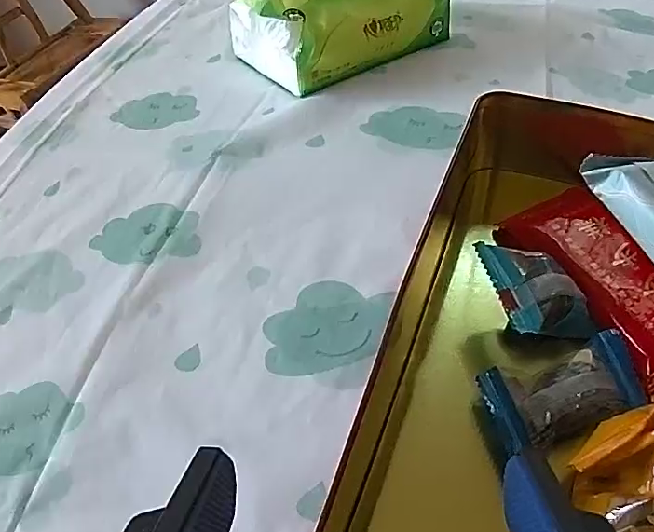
What's the 3D distance the spot at pixel (218, 483) to the spot at pixel (407, 515) in centimeters? Answer: It's about 9.9 cm.
Find which of the spot at pixel (279, 314) and the spot at pixel (539, 17) lies farther from the camera. Answer: The spot at pixel (539, 17) is the more distant one.
Need depth of the spot at pixel (364, 121) from the camera. Give it in centimeters. Answer: 33.6 cm from the camera.
whether the spot at pixel (95, 266) is farther from the viewer than the spot at pixel (265, 103)
Reply YES or NO. Answer: NO
